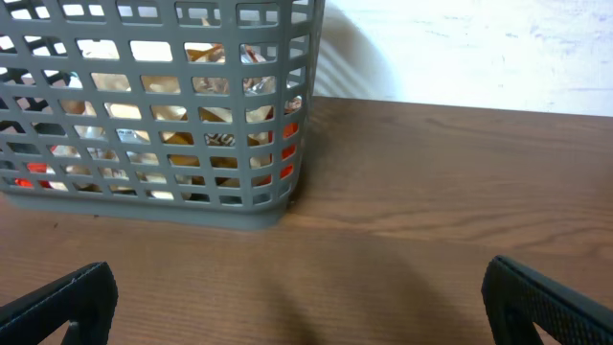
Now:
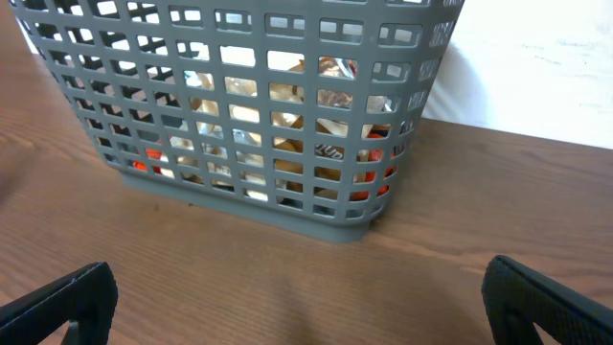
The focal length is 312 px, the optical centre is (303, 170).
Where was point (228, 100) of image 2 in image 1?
[101, 98]
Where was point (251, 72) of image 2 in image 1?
[118, 65]
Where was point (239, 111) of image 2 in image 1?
[118, 109]
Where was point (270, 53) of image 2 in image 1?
[133, 43]
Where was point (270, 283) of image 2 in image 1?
[186, 281]
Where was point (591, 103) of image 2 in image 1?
[476, 70]
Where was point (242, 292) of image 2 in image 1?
[156, 297]
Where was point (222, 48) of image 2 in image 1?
[80, 42]
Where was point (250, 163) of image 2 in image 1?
[146, 162]
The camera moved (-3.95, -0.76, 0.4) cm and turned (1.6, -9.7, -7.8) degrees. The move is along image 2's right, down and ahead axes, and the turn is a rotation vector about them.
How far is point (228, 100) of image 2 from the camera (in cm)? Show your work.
Same point in image 1: (101, 98)
Lens distortion: small
Without the rotation = (101, 98) rotated by (-1.6, 9.7, 7.8) degrees = (180, 92)
Shift in x = 180 - 228 = -48 px
Pixels from centre = 180 - 303 = -123 px
Depth = (focal length × move right - pixels from centre × move ahead) / shift = (312 × (-3.95) - (-123) × 0.4) / (-48) = (-1232.4 - (-49.2)) / (-48) = -1183.2 / (-48) = 24.7 cm
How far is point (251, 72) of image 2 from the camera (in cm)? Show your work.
Same point in image 1: (118, 65)
Lens distortion: small
Without the rotation = (118, 65) rotated by (-1.6, 9.7, 7.8) degrees = (198, 63)
Shift in x = 198 - 251 = -53 px
Pixels from centre = 198 - 303 = -105 px
Depth = (focal length × move right - pixels from centre × move ahead) / shift = (312 × (-3.95) - (-105) × 0.4) / (-53) = (-1232.4 - (-42)) / (-53) = -1190.4 / (-53) = 22.5 cm
